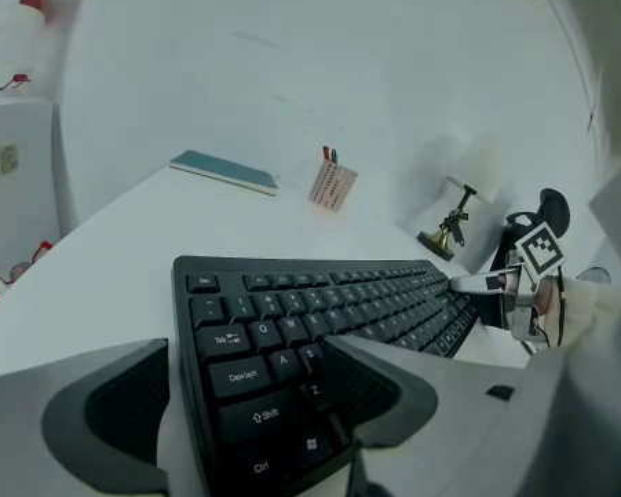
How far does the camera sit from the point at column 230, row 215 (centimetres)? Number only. 25.3
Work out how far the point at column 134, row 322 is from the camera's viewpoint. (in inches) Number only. 3.6
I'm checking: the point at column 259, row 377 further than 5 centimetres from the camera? Yes.
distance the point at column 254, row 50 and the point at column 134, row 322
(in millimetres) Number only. 553
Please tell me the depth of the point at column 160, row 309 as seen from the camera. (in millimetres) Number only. 108
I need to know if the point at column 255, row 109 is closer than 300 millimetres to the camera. No.
